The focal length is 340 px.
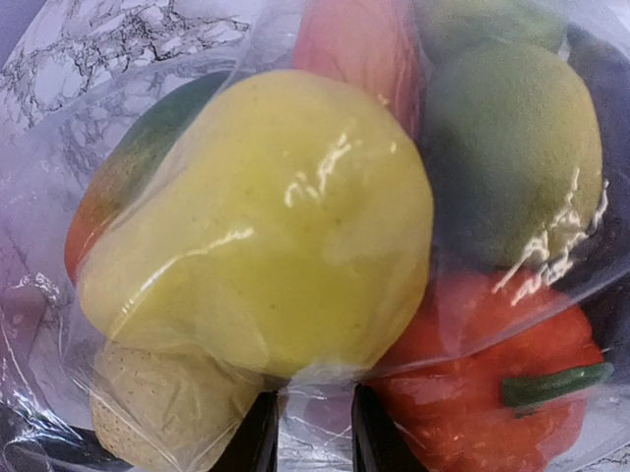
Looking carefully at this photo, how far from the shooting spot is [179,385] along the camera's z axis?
0.286 feet

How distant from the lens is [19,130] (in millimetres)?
236

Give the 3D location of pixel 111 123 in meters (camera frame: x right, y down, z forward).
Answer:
(-0.133, -0.075, 0.196)

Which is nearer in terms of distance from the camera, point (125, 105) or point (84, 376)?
point (84, 376)

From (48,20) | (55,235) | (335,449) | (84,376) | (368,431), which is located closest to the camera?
(368,431)

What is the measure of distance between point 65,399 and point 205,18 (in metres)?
0.277

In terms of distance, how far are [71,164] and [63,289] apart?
89 mm

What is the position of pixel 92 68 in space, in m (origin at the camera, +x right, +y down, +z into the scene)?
(-0.178, -0.136, 0.217)

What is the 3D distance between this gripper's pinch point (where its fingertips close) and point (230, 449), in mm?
36

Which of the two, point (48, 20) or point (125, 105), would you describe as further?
point (48, 20)

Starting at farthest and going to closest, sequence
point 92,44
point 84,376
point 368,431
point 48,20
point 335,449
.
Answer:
point 48,20 > point 92,44 > point 84,376 > point 335,449 > point 368,431

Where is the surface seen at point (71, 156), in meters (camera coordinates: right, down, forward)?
(-0.172, -0.056, 0.202)

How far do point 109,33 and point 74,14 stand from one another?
0.115 m

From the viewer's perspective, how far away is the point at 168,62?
193mm

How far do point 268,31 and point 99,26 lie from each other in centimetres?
18.9

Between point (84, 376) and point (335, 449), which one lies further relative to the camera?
point (84, 376)

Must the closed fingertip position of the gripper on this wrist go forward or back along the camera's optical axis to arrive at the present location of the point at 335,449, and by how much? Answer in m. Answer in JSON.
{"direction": "forward", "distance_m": 0.030}

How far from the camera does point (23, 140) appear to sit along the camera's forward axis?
0.229 metres

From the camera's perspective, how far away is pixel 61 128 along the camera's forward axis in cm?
21.3

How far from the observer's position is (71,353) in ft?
0.564

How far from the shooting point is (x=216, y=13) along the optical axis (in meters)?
0.193

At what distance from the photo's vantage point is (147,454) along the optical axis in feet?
0.292

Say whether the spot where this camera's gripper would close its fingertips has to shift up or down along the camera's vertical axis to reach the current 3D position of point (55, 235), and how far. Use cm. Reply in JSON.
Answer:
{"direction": "up", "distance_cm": 5.0}

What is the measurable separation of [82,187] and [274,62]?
149 mm

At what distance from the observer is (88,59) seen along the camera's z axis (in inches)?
8.77

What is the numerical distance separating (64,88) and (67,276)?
169 millimetres

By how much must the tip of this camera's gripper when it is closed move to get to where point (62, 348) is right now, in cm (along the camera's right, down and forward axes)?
(-16.4, 2.5, 8.1)
